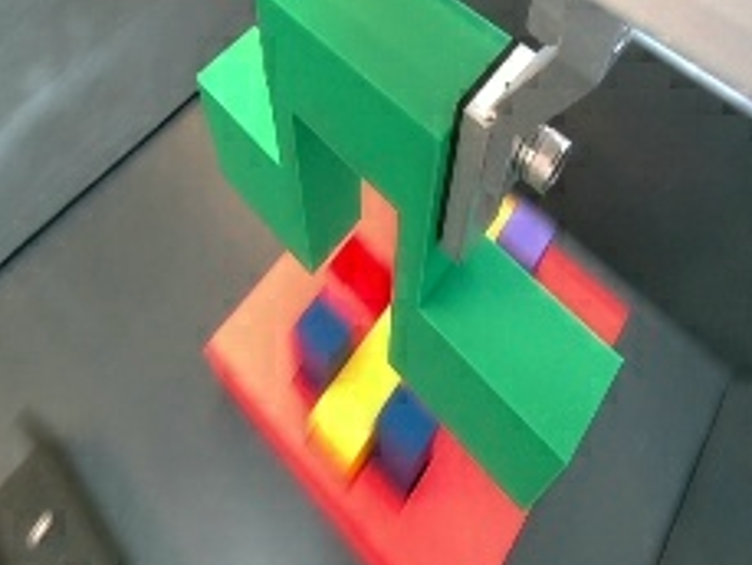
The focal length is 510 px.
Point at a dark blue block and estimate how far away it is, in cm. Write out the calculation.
Location: (405, 428)
Edge pixels: (378, 427), (428, 452)
Size in the image = sqrt((428 - 378)**2 + (452 - 427)**2) = 56 px
Physical size ~ 3.1 cm
Depth = focal length * physical size / size in the image = 510 * 3.1 / 56 = 28.2 cm
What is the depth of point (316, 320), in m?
0.333
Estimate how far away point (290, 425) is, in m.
0.360
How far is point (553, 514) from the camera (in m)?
0.383
